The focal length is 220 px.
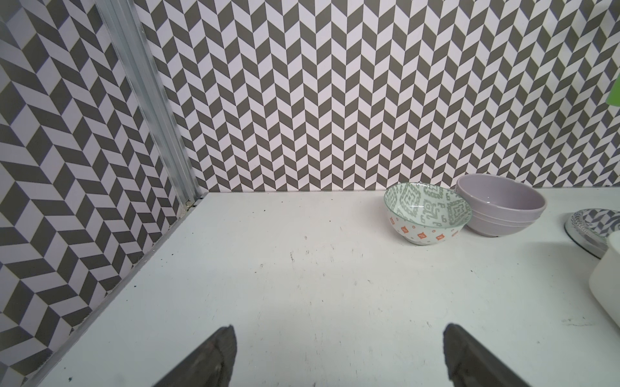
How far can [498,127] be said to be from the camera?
445mm

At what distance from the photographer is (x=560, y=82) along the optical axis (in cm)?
40.6

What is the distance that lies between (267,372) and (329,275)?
4.68 inches

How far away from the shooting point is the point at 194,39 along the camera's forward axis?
353 millimetres

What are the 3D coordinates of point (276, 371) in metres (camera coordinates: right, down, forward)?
(-0.048, 0.139, 0.196)

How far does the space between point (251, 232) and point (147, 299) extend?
0.147 meters

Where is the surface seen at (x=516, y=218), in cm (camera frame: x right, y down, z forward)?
(24.8, 1.1, 28.8)

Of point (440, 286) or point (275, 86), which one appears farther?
point (275, 86)

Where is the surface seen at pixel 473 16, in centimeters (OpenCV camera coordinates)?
(23.3, -29.5, 35.4)

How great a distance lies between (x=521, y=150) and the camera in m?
0.470

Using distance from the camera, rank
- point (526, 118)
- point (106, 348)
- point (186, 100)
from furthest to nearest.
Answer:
point (526, 118), point (186, 100), point (106, 348)

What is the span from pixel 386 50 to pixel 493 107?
23.9 cm

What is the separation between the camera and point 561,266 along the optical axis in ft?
0.959

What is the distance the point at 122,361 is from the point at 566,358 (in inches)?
16.61

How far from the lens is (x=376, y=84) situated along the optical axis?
1.297ft

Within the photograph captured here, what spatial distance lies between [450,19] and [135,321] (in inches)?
23.20

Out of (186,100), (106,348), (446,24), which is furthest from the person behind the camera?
(186,100)

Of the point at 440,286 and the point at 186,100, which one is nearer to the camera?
the point at 440,286

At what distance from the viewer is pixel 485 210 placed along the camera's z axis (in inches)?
11.89

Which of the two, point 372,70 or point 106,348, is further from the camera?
point 372,70

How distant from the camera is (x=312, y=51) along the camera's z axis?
0.366 meters

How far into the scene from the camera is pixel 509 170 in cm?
49.1

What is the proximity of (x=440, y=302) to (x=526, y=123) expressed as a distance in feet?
1.399
